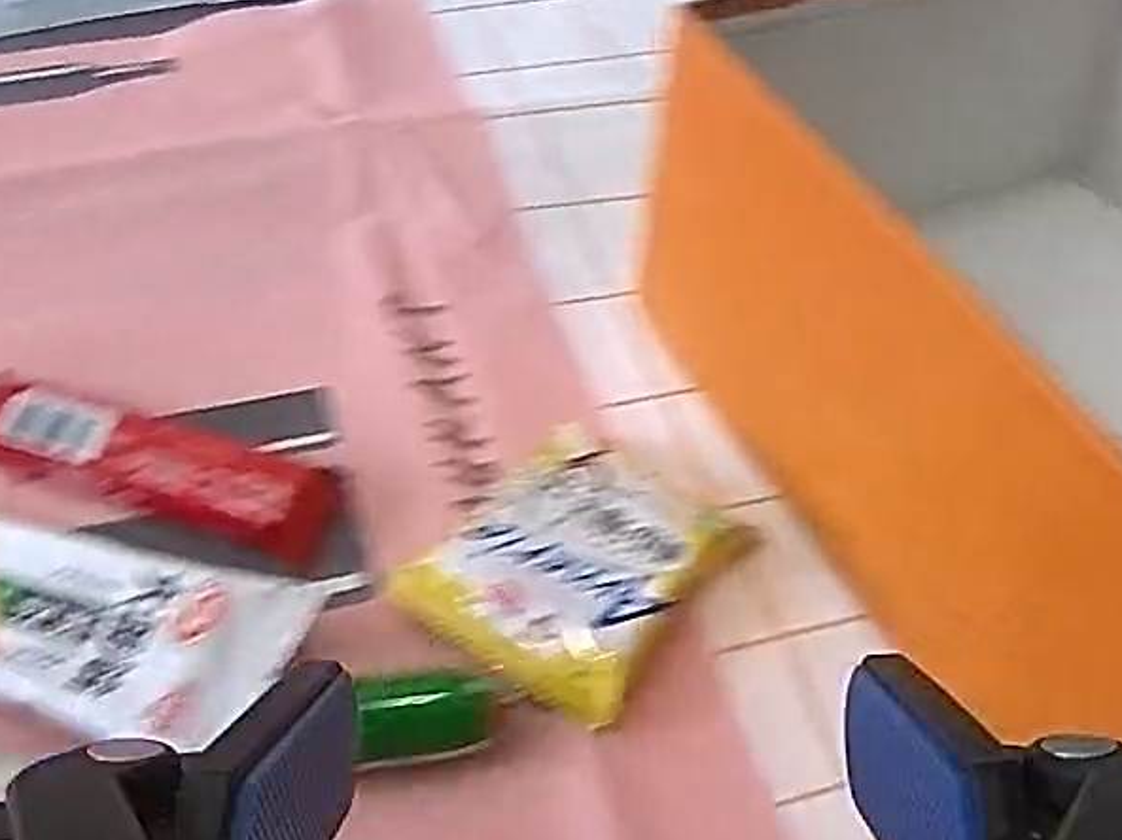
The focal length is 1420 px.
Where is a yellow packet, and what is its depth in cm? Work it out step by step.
Pixel: (578, 576)
Endpoints: (481, 504), (665, 636)
Span in the image = √((665 - 481)² + (636 - 504)²) = 226 px
Actual span ≈ 6.3 cm
Distance = focal length · actual span / span in the image = 1420 · 6.3 / 226 = 39.6 cm
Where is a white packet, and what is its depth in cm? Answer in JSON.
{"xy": [69, 625], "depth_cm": 34.1}
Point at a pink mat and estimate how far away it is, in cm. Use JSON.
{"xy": [142, 224], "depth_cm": 47.5}
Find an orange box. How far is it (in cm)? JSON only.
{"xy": [897, 297], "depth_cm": 33.6}
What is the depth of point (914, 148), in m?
0.487
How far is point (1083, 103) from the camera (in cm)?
51.9
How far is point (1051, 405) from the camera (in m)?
0.293
